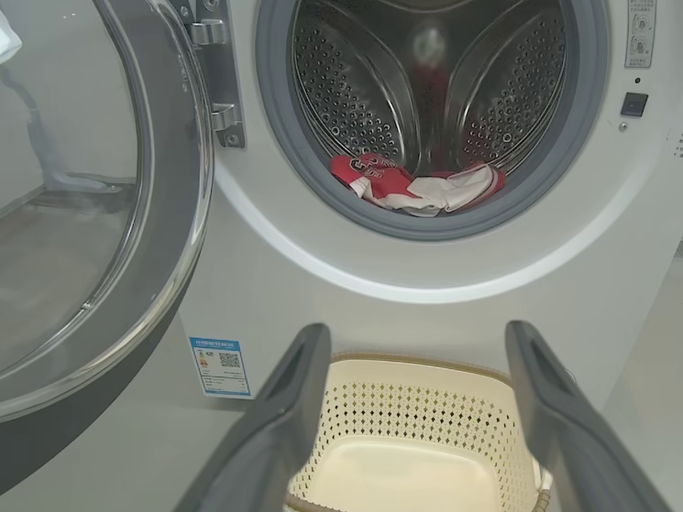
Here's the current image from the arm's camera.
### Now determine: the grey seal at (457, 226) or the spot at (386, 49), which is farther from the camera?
The spot at (386, 49).

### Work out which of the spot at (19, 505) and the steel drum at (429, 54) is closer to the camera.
The spot at (19, 505).

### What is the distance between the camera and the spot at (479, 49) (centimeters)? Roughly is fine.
66 cm.

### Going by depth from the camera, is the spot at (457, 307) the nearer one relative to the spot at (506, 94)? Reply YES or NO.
YES.

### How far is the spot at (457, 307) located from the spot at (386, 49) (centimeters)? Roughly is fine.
40 cm.

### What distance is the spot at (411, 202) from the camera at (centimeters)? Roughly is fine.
49 cm.

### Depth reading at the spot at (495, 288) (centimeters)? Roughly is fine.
48 cm.

